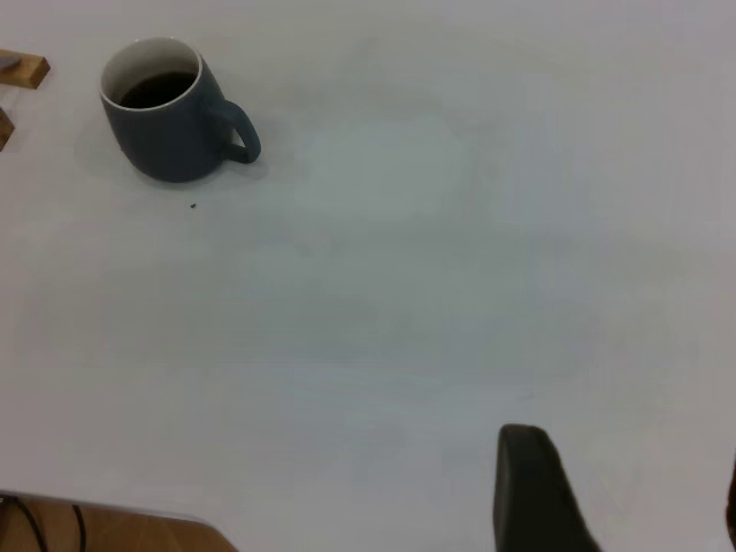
Q1. Quick check: width of the cup in centimetres?
A1. 8.2 centimeters

Q2. Between the block at [27, 75] and the cup, what's closest to the camera?
A2. the cup

Q3. What's the spatial distance between the block at [27, 75] and the cup at [173, 117] in centimetres?
A3. 19.1 centimeters

Q4. What is the depth value of the handle in centimetres?
A4. 48.3 centimeters

